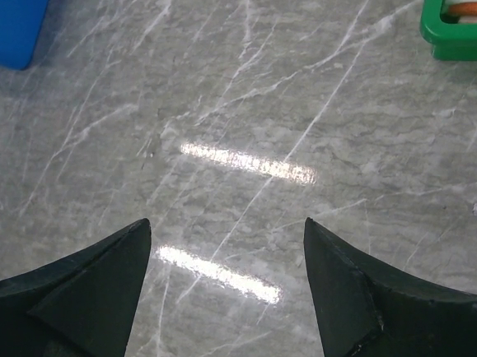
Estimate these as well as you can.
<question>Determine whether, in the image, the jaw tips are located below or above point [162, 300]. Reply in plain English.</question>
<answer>The jaw tips appear above point [162, 300] in the image.</answer>
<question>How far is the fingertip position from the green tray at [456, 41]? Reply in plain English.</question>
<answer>About 219 millimeters straight-line.</answer>
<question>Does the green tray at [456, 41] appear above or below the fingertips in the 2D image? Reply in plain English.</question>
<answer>The green tray at [456, 41] appears above the fingertips in the 2D image.</answer>
